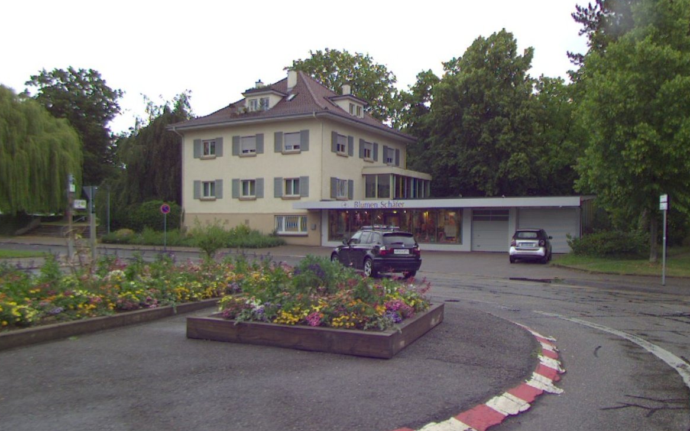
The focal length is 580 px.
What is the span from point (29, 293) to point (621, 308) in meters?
10.5

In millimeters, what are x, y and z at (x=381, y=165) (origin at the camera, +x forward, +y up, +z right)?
(44853, 3667, 2781)

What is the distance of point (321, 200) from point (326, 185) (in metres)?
3.20

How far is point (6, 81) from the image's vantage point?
6046 cm

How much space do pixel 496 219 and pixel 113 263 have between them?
28.3m

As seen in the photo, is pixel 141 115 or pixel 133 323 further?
pixel 141 115

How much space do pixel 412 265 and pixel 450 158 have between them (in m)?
31.5

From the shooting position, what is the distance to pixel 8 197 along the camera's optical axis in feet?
183

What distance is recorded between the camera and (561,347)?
7.50 metres

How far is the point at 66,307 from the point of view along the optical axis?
7.15 meters

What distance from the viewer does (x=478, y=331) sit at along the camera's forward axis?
295 inches

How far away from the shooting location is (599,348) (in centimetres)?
731

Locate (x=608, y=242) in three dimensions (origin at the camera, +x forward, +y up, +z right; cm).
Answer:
(2638, -121, 1215)

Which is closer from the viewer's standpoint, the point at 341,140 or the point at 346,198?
the point at 346,198

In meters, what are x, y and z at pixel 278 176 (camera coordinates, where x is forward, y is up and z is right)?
(42.81, 2.74, -4.81)

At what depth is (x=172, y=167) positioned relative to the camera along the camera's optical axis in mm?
49816

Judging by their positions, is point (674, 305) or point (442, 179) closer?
point (674, 305)

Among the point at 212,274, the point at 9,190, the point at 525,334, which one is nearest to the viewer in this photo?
the point at 525,334

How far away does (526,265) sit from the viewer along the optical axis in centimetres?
2355

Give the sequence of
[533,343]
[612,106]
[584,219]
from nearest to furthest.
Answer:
1. [533,343]
2. [612,106]
3. [584,219]

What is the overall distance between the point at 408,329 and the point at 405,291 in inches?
35.8

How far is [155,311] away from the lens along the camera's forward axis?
8.22 meters

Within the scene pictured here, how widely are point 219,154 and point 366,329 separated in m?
41.3
